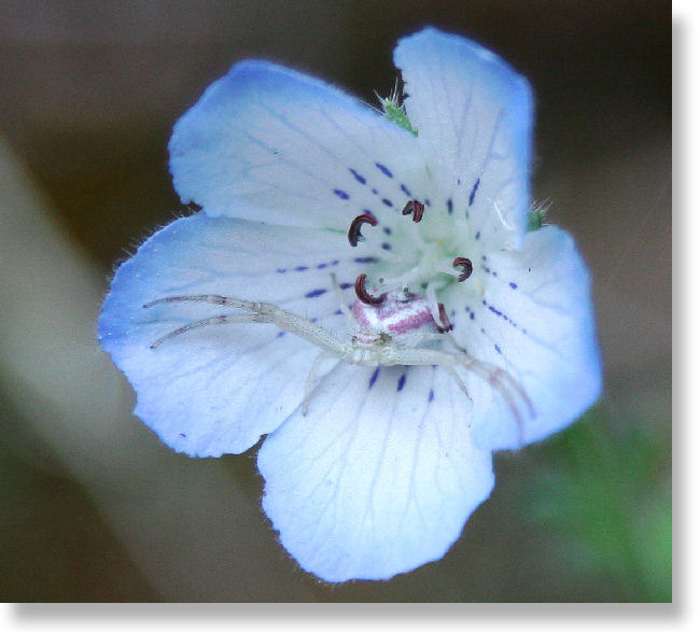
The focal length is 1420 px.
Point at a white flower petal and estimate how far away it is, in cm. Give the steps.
Position in the image: (222, 357)
Edges: (147, 422), (299, 228)
Size in the image = √((299 − 147)² + (422 − 228)²) = 246 px
Actual size ≈ 1.3 cm
Depth = focal length × actual size / size in the image = 1420 × 1.3 / 246 = 7.5 cm
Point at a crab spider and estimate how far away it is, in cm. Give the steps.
Position in the image: (369, 339)
Edges: (147, 304), (528, 397)
Size in the image = √((528 − 147)² + (397 − 304)²) = 392 px
Actual size ≈ 2.0 cm
Depth = focal length × actual size / size in the image = 1420 × 2.0 / 392 = 7.2 cm
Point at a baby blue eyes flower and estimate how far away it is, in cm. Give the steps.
Position in the image: (358, 304)
Edges: (358, 575), (401, 41)
Size in the image = √((401 − 358)² + (575 − 41)²) = 536 px
Actual size ≈ 2.8 cm
Depth = focal length × actual size / size in the image = 1420 × 2.8 / 536 = 7.4 cm
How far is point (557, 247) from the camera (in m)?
0.07
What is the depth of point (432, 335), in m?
0.07
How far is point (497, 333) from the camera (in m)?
0.07
